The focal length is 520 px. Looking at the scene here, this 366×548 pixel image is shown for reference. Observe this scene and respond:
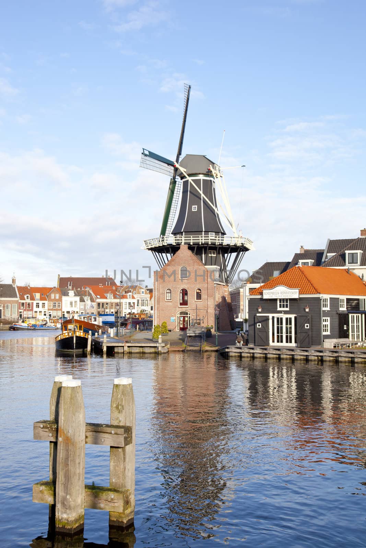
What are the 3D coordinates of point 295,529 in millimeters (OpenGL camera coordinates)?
(2239, -5112, -10398)

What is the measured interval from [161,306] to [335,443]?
47.1m

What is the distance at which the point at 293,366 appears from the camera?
37031 millimetres

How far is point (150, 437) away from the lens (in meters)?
17.1

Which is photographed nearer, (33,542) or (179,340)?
(33,542)

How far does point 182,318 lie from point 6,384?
33806 millimetres

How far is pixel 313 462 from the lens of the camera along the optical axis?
1434cm

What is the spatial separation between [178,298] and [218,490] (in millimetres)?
49796

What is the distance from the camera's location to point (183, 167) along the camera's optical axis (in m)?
67.4

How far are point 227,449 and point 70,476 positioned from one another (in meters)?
7.39

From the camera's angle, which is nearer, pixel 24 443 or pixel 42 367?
pixel 24 443

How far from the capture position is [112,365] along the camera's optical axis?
4009 centimetres

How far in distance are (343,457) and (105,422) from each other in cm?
848

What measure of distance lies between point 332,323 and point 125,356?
18.8 m

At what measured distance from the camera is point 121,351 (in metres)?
50.3

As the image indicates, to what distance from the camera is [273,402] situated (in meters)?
23.1

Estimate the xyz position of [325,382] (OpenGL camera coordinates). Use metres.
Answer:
(7.96, -6.06, -29.06)

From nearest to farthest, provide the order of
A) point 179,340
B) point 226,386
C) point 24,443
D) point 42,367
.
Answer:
1. point 24,443
2. point 226,386
3. point 42,367
4. point 179,340

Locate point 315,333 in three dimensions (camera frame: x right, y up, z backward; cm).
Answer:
(1099, -494, -4322)

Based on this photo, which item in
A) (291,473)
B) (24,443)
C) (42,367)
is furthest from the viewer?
(42,367)

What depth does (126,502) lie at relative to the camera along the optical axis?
973 cm

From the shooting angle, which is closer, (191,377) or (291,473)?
(291,473)

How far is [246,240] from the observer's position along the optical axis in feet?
210
